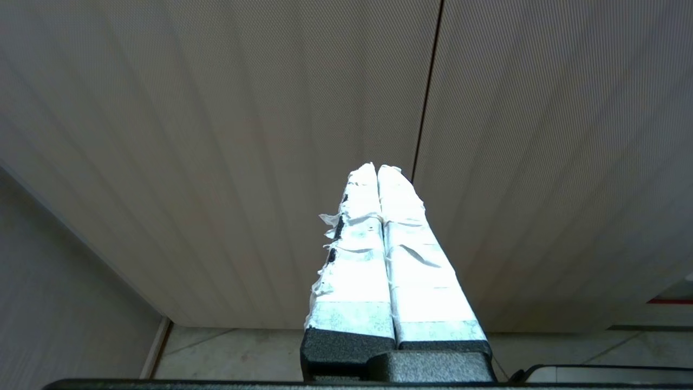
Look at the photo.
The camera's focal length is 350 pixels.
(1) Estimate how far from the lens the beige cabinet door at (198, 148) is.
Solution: Close to 0.338 m.
